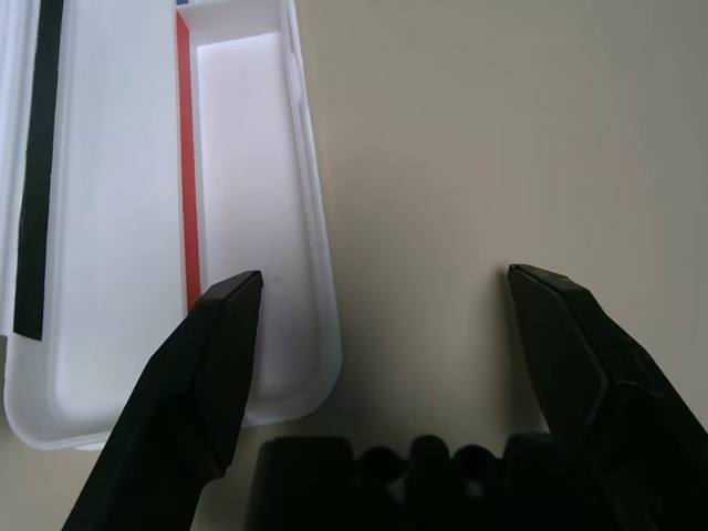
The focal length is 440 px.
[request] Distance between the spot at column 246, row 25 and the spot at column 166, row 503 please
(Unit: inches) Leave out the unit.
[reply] 5.8
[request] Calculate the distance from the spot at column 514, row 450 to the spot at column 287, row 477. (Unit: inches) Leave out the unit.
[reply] 1.3
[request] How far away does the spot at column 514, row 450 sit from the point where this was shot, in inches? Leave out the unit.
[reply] 2.5
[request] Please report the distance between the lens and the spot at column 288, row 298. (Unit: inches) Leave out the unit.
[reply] 5.0
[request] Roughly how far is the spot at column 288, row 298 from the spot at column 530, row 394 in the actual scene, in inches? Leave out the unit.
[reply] 2.8
